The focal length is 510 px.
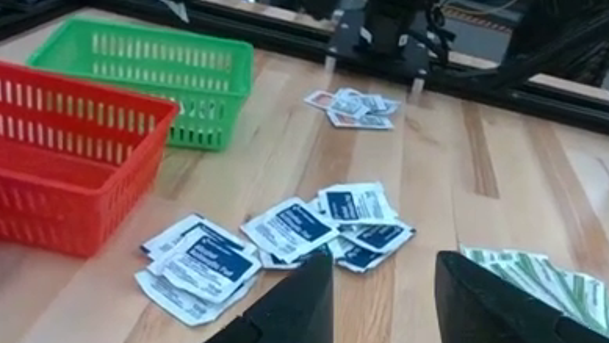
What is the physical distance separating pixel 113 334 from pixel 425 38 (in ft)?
1.652

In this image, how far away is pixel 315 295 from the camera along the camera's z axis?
0.270ft

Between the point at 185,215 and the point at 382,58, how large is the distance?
14.06 inches

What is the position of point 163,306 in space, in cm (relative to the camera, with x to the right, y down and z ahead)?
(-7.4, 7.1, 27.2)

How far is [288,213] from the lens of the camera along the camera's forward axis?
348mm

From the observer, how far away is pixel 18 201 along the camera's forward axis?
271 mm

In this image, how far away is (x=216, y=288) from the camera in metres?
0.285

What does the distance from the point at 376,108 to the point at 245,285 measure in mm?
297

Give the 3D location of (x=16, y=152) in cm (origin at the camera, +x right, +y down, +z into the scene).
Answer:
(-19.9, -1.3, 36.5)

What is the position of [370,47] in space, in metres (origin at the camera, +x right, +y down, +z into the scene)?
(0.080, -0.148, 0.611)

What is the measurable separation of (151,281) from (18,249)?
7.7 centimetres

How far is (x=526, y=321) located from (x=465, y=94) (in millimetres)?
577

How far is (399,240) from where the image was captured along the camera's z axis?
34.5cm

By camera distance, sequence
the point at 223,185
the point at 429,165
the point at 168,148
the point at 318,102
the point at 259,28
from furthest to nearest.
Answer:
the point at 259,28 → the point at 318,102 → the point at 429,165 → the point at 168,148 → the point at 223,185

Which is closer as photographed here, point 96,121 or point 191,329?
point 191,329

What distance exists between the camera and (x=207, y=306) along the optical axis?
0.276 meters

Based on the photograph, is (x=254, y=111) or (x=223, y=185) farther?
(x=254, y=111)

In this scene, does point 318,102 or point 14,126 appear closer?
point 14,126

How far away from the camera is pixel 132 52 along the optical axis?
18.17 inches

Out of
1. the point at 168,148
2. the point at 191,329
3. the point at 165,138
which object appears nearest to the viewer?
the point at 191,329

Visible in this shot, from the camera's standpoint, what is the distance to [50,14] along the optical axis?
1.898ft

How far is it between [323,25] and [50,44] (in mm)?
419

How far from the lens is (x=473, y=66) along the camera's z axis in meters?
0.646
